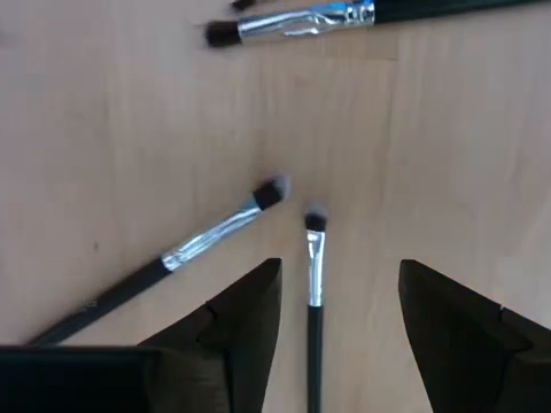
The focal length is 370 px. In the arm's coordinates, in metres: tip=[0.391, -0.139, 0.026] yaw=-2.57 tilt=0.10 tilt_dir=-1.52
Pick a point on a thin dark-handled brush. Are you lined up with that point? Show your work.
Thin dark-handled brush: pixel (313, 270)
Spot straight below the gripper: (329, 242)
Gap right in the image ≈ -0.006 m
Gap up in the image ≈ -0.011 m
Image right, in the arm's axes = (cos(yaw), sin(yaw)) = (cos(-2.57), sin(-2.57)) = (-0.841, -0.541)
Image up, in the arm's axes = (-sin(yaw), cos(yaw)) = (0.541, -0.841)
Move = gap right × image right + gap up × image up = -0.006 × (-0.841, -0.541) + (-0.011) × (0.541, -0.841) = (-0.001, 0.012) m
Target = tip + move = (0.391, -0.139) + (-0.001, 0.012) = (0.390, -0.127) m
Length of the move = √((-0.001)² + 0.012²) = 0.012 m
Lined up (within 0.02 m)? 0.012 < 0.02, so yes
